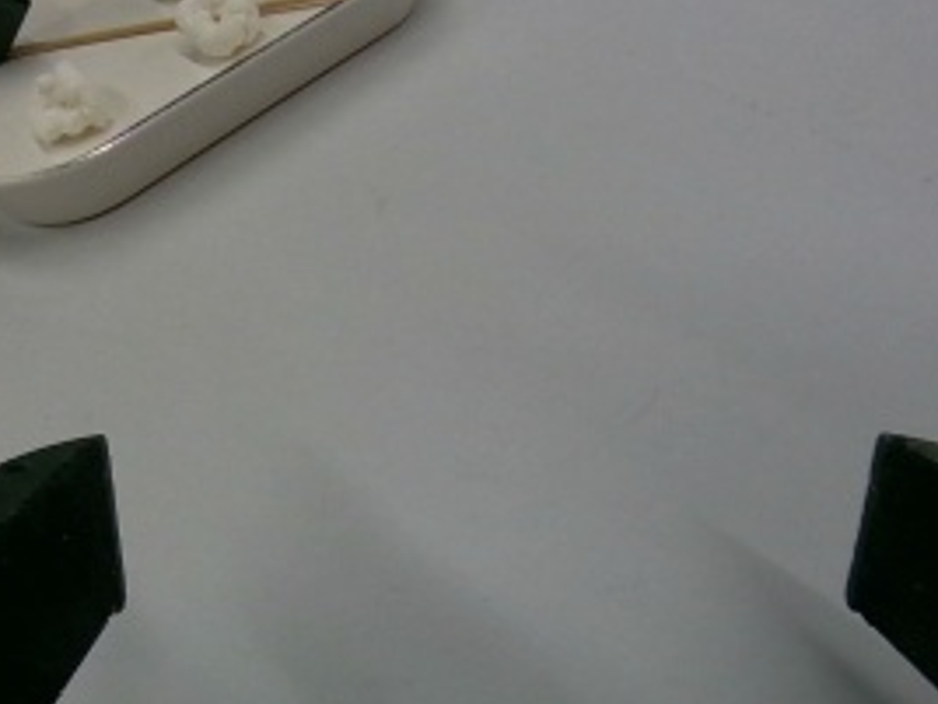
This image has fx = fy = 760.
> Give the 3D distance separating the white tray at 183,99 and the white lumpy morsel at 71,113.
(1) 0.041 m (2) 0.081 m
1
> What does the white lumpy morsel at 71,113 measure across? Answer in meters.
0.018 m
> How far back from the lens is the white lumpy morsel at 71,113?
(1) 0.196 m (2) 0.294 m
1
